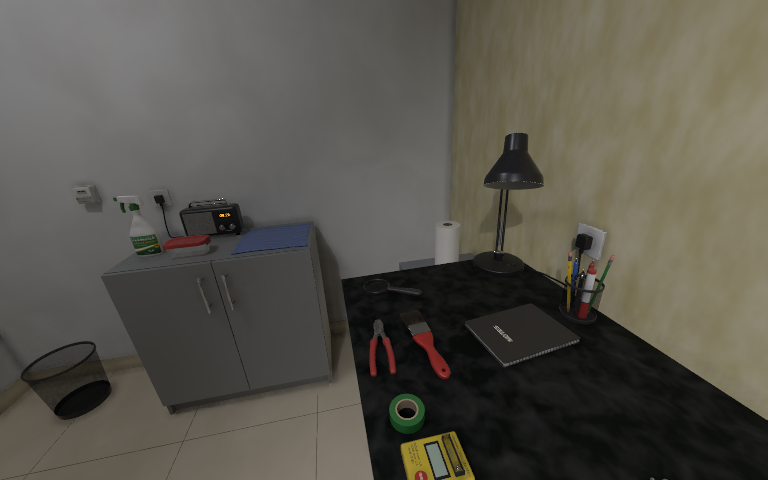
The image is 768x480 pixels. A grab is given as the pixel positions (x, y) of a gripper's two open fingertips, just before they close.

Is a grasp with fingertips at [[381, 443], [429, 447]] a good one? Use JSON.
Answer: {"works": false, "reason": "misses"}

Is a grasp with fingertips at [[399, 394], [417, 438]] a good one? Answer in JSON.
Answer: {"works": true}

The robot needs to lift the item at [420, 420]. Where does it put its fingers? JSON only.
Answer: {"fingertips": [[383, 415], [429, 415]]}

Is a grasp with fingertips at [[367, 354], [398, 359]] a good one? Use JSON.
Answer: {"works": true}

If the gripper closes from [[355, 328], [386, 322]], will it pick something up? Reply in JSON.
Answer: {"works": false, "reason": "off_balance"}

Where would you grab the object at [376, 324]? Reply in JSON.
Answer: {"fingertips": [[366, 348], [394, 344]]}

